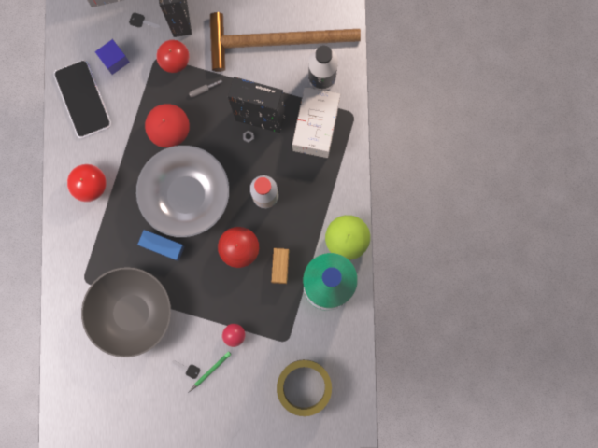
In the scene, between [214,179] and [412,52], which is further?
[412,52]

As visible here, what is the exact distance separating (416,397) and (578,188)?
0.779 meters

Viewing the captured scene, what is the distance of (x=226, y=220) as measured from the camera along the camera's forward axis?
1712mm

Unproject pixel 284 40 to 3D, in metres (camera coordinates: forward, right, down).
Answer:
(1.729, -0.028, -0.351)

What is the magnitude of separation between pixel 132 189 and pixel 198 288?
0.228 metres

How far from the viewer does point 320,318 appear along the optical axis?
66.48 inches

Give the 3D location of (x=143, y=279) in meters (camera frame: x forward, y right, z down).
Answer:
(1.672, -0.287, 0.103)

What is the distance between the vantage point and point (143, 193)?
1.683m

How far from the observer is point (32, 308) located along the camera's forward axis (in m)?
2.634

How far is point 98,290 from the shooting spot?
166.7cm

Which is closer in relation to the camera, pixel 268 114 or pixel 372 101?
pixel 268 114

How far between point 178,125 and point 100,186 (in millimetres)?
184

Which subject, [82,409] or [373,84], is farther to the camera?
[373,84]

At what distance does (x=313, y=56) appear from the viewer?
1623 mm

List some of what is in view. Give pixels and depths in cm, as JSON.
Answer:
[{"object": "phone", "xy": [82, 99], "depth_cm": 173.4}, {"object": "bowl", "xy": [125, 312], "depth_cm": 168.8}]

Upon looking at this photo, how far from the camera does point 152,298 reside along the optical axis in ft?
5.529

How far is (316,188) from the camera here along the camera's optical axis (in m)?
1.718

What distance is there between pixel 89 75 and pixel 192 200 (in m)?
0.315
